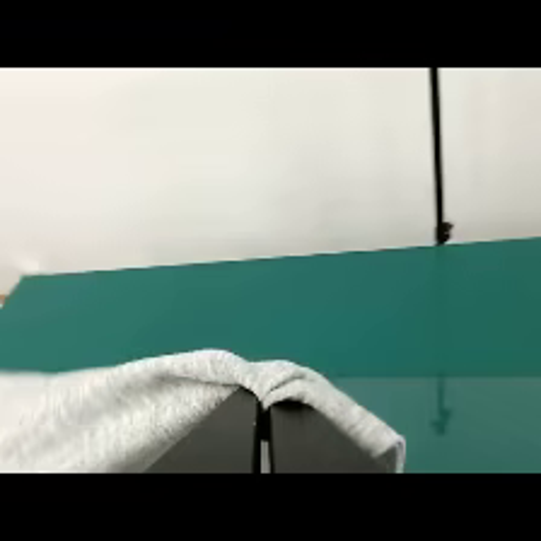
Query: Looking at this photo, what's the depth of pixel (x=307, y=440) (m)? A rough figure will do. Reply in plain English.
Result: Around 0.12 m.
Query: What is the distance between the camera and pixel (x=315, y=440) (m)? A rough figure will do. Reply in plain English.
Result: Depth: 0.12 m.
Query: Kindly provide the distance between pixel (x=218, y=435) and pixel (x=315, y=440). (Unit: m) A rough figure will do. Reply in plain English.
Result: About 0.02 m, straight-line.
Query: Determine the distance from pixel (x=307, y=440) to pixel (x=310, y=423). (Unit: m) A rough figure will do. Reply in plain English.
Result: Close to 0.01 m.
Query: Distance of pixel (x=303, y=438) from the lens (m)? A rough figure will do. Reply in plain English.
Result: Approximately 0.12 m.
